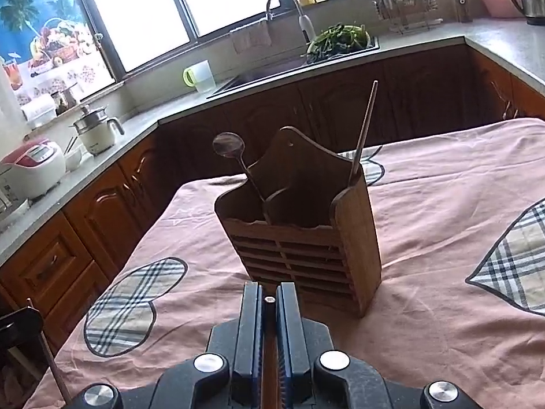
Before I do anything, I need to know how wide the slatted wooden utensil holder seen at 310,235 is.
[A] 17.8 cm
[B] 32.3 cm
[A] 17.8 cm

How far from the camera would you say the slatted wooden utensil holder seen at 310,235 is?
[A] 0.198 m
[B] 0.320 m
[B] 0.320 m

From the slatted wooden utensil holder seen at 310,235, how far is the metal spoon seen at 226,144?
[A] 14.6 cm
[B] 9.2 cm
[A] 14.6 cm

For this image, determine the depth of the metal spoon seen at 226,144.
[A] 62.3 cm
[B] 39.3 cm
[B] 39.3 cm

